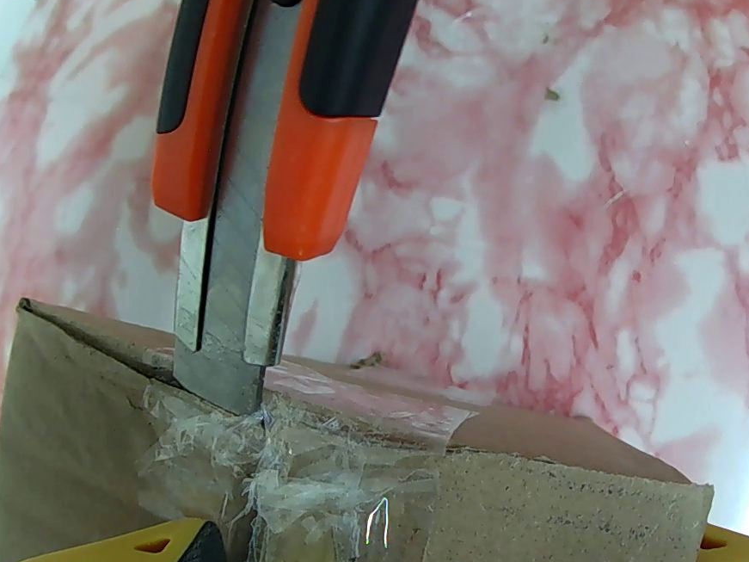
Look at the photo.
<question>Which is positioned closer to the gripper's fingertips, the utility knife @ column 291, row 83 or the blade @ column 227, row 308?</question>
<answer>blade</answer>
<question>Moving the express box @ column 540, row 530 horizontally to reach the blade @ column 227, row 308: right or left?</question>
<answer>left</answer>
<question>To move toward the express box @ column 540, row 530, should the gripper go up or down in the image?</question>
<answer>up</answer>
